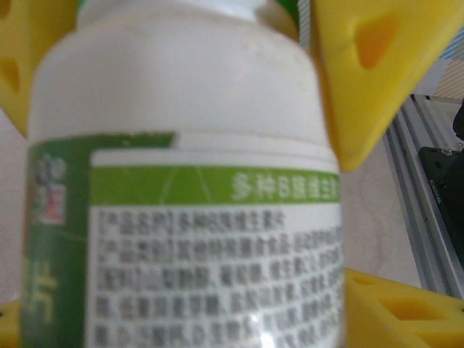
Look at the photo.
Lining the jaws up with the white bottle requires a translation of 0.3 inches left and 2.0 inches up.
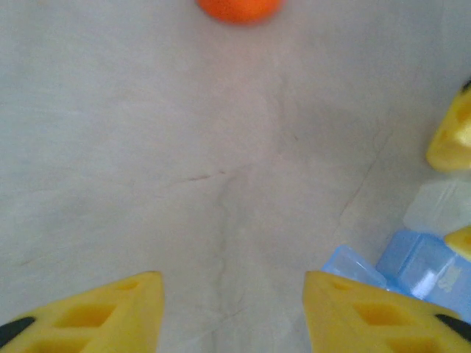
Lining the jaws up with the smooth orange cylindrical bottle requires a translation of 0.0 inches right and 3.3 inches up.
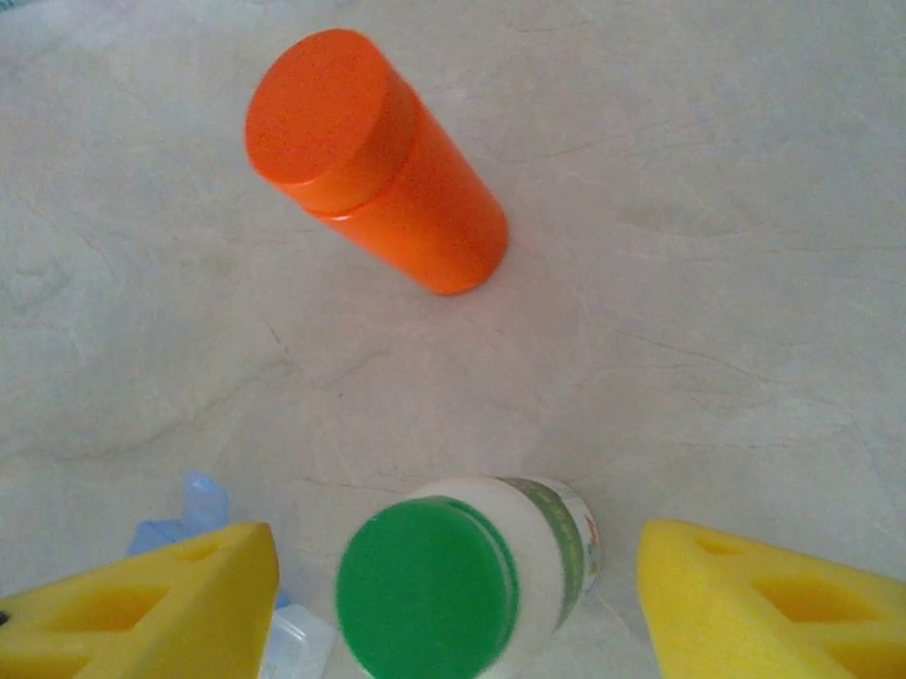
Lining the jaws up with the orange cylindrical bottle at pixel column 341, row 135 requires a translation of 1.2 inches left and 2.2 inches up.
